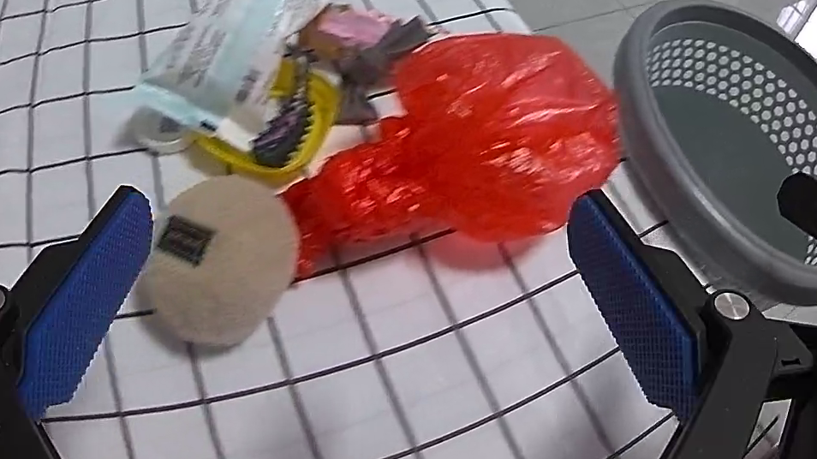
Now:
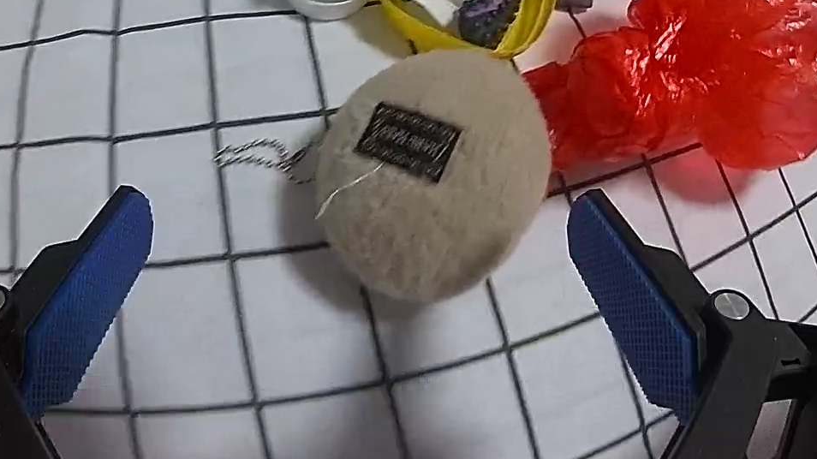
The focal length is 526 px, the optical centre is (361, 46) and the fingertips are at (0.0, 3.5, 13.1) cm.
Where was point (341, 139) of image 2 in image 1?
[153, 240]
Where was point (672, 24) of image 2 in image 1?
[397, 138]
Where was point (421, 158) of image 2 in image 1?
[189, 250]
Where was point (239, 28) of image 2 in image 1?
[109, 164]
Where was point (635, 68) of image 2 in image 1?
[352, 178]
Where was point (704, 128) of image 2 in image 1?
[437, 216]
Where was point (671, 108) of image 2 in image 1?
[385, 207]
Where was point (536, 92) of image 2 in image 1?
[289, 200]
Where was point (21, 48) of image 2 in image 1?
out of view
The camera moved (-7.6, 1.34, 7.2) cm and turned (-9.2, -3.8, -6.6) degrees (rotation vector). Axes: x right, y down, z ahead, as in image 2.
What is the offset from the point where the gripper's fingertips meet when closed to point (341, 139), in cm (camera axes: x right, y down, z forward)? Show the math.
Same point in image 1: (153, 240)
Lens distortion: too large to triangulate
Estimated depth ≈ 13.9 cm
Right of the camera = (x - centre x) × depth / focal length = (341 - 361) × 13.9 / 526 = -0.5 cm
Down from the camera = (y - centre y) × depth / focal length = (139 - 46) × 13.9 / 526 = 2.5 cm
Offset = (right, down, depth) - fingertips = (-0.5, 2.5, 13.9) - (0.0, 3.5, 13.1) = (-0.5, -1.0, 0.8) cm
Is that point where the fingertips would close? maybe
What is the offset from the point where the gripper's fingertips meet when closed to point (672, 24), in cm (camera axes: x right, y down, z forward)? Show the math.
Same point in image 1: (397, 138)
Lens distortion: too large to triangulate
Estimated depth ≈ 15.2 cm
Right of the camera ≈ 10.3 cm
Down from the camera ≈ -0.7 cm
Offset = (right, down, depth) - fingertips = (10.3, -0.7, 15.2) - (0.0, 3.5, 13.1) = (10.3, -4.2, 2.1) cm
Is that point where the fingertips would close? no
